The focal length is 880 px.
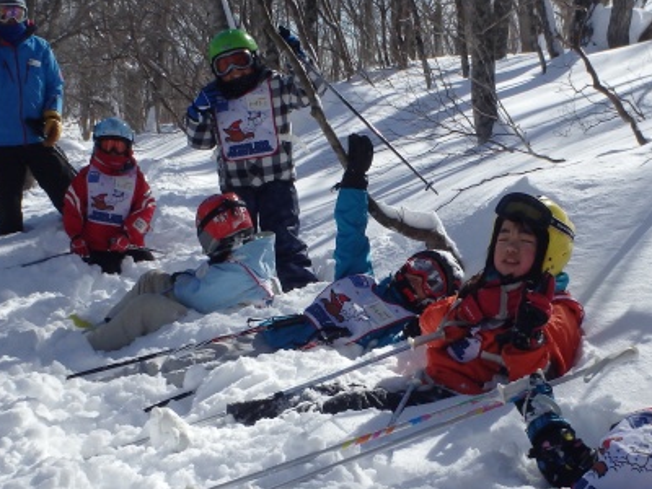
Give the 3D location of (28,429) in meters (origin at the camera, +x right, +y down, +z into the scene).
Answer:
(-1.17, 0.73, 3.48)

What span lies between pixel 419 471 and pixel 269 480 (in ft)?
1.64

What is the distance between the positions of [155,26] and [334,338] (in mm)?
17608

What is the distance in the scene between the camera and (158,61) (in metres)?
21.3

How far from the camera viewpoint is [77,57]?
23.7 m

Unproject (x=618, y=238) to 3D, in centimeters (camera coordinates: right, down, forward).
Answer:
(148, -3, 437)

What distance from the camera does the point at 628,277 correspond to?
3.98 metres

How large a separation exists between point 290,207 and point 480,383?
2970 millimetres

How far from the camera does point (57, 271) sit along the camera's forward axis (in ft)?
21.1

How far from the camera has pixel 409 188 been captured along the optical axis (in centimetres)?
724

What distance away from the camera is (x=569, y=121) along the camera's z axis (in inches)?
302

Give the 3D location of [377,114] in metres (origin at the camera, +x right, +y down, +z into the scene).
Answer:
(0.73, -1.81, 12.39)

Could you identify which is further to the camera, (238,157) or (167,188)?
(167,188)

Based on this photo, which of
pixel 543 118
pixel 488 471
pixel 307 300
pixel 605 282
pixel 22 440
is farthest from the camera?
pixel 543 118

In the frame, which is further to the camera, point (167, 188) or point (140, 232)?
point (167, 188)

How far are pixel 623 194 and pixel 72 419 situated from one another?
3.07 m

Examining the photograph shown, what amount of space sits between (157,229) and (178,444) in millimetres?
4548

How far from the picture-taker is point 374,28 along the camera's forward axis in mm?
21203

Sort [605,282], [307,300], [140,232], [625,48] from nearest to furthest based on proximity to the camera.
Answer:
[605,282] → [307,300] → [140,232] → [625,48]

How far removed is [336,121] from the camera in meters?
12.7

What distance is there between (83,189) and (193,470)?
4027 mm

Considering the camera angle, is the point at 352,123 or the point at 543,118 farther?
the point at 352,123

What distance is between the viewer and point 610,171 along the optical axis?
17.0 ft
